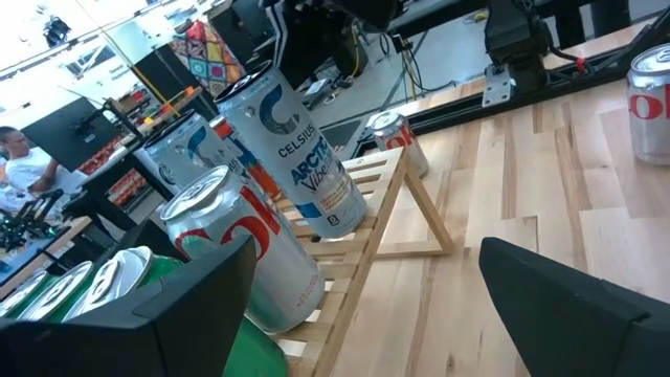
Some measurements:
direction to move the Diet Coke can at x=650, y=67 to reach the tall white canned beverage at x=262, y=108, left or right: left
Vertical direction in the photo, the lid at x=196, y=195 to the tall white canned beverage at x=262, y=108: up.
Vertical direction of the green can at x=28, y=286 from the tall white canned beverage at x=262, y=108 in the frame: down
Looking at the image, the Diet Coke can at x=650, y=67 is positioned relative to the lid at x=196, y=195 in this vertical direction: up.
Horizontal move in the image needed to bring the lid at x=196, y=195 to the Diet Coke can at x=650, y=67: right.
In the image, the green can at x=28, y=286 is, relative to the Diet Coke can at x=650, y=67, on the left.
